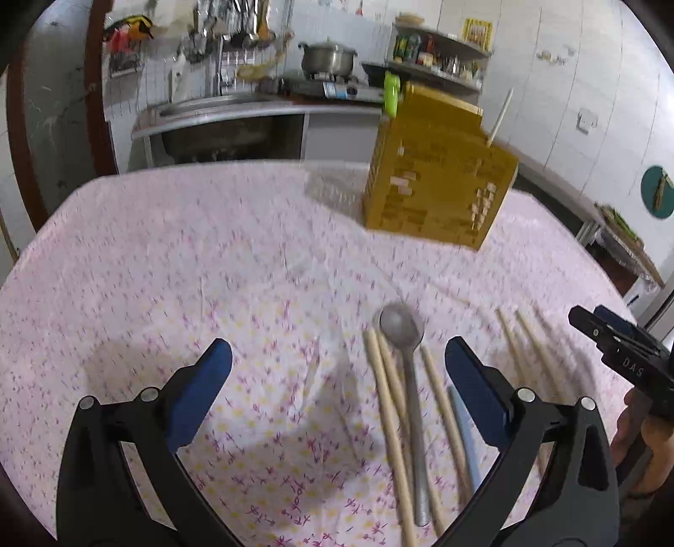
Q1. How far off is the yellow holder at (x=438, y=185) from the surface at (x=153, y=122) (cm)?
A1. 85.1

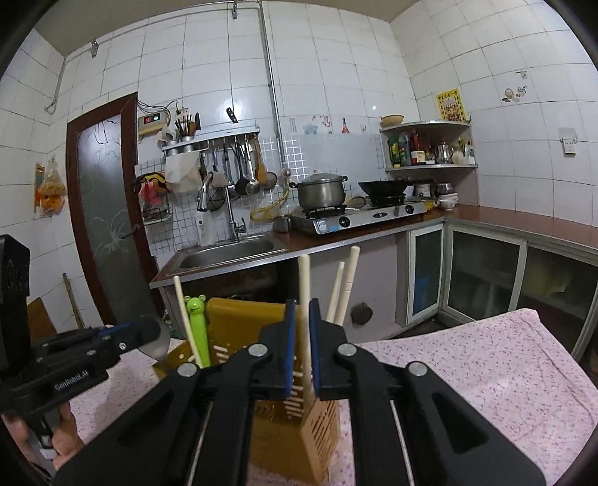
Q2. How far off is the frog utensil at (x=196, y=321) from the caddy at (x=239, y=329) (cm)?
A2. 5.3

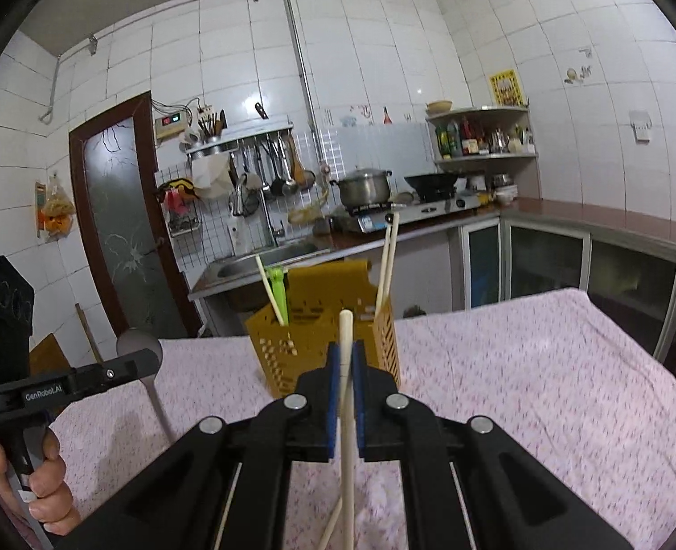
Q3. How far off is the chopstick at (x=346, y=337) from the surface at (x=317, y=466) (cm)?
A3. 19.9

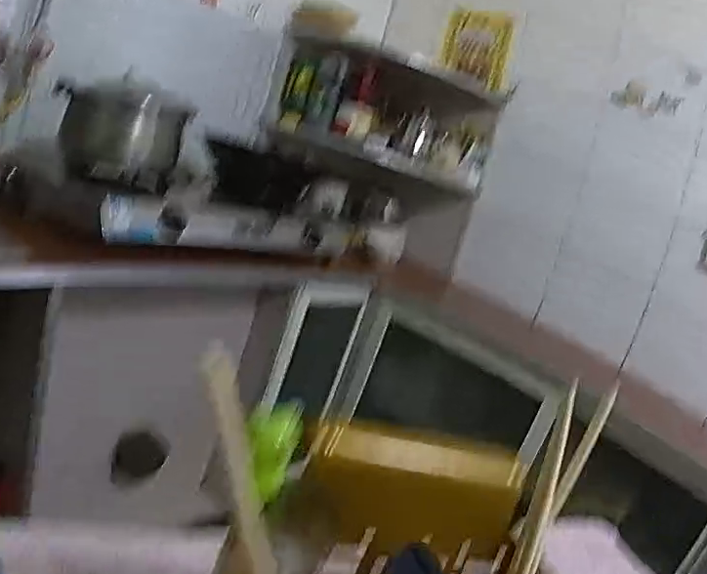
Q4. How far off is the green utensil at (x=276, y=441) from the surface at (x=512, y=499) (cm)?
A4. 11.6

